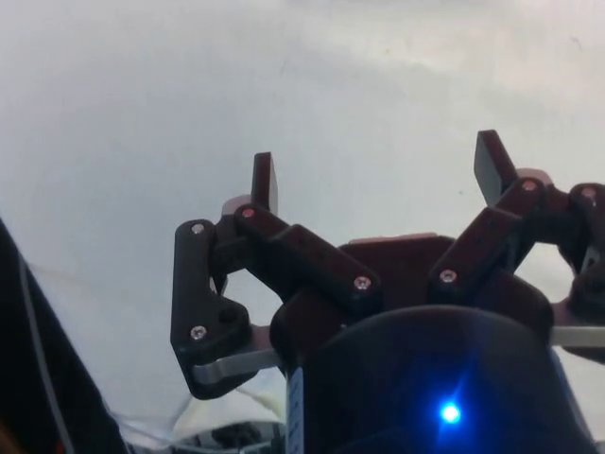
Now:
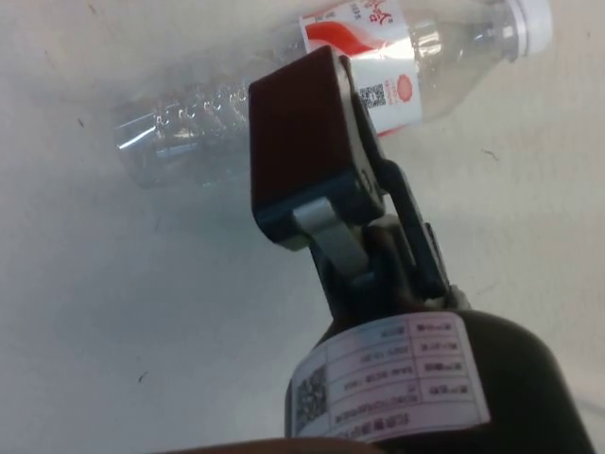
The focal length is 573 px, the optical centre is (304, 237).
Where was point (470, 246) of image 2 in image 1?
[540, 135]
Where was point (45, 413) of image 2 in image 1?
[137, 246]
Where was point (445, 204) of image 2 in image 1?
[529, 89]
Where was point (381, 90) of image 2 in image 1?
out of view
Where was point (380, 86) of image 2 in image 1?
out of view
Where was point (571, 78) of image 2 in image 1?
out of view
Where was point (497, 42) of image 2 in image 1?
out of view
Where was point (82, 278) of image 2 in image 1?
[207, 112]
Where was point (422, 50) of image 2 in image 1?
out of view
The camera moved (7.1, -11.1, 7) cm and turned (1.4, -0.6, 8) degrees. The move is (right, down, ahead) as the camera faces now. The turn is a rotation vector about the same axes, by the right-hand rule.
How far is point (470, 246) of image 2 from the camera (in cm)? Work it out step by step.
Same point in image 1: (540, 135)
Lens distortion: small
Corrected for the turn = (540, 135) rotated by (-1.4, 0.6, -8) degrees = (530, 117)
Parallax in y = 117 - 246 = -129 px
Pixels from centre = 117 - 237 = -120 px
Depth = (focal length * move down - pixels from centre * move ahead) / parallax = (573 * (-11.1) - (-120) * 7) / (-129) = (-6360.3 - (-840)) / (-129) = -5520.3 / (-129) = 42.8 cm
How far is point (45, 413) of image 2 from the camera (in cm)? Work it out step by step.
Same point in image 1: (137, 246)
Lens distortion: small
Corrected for the turn = (137, 246) rotated by (-1.4, 0.6, -8) degrees = (147, 283)
Parallax in y = 283 - 413 = -130 px
Pixels from centre = 283 - 237 = 46 px
Depth = (focal length * move down - pixels from centre * move ahead) / parallax = (573 * (-11.1) - 46 * 7) / (-130) = (-6360.3 - 322) / (-130) = -6682.3 / (-130) = 51.4 cm
